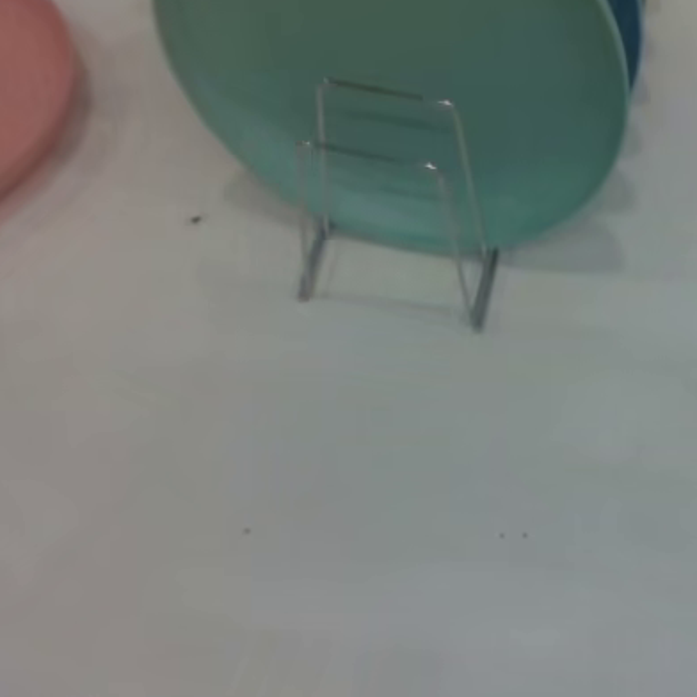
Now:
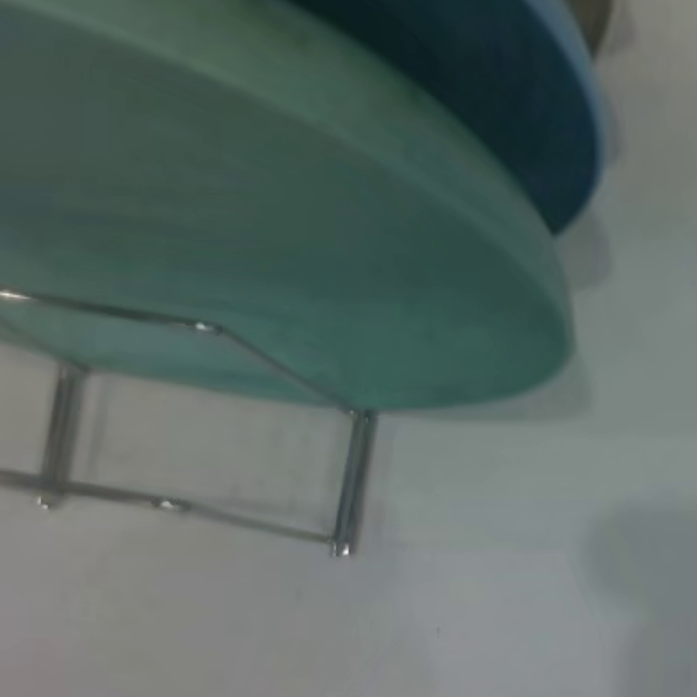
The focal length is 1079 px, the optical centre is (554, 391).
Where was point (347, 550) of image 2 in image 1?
[478, 329]
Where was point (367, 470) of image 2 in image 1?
[492, 292]
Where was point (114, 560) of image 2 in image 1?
[339, 330]
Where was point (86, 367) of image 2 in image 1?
[331, 228]
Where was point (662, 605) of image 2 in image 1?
[671, 367]
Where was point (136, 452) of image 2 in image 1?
[355, 277]
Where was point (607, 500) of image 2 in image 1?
[637, 313]
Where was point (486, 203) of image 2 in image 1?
[597, 9]
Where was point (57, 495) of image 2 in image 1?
[308, 297]
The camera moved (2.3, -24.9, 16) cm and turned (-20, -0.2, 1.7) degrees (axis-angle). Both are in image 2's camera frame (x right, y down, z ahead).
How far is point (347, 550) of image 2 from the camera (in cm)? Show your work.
Match in image 1: (478, 329)
Lens distortion: small
Without the rotation = (478, 329) rotated by (20, 0.2, -1.7) degrees = (467, -71)
Disparity in y = -71 - 550 = -621 px
Pixels from centre = -71 - 391 = -462 px
Depth = (focal length · move down - pixels from centre · move ahead) / disparity = (1079 · (-24.9) - (-462) · 16) / (-621) = (-26867.1 - (-7392)) / (-621) = -19475.1 / (-621) = 31.4 cm
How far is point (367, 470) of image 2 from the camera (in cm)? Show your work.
Match in image 1: (492, 292)
Lens distortion: small
Without the rotation = (492, 292) rotated by (20, 0.2, -1.7) degrees = (481, -115)
Disparity in y = -115 - 470 = -585 px
Pixels from centre = -115 - 391 = -506 px
Depth = (focal length · move down - pixels from centre · move ahead) / disparity = (1079 · (-24.9) - (-506) · 16) / (-585) = (-26867.1 - (-8096)) / (-585) = -18771.1 / (-585) = 32.1 cm
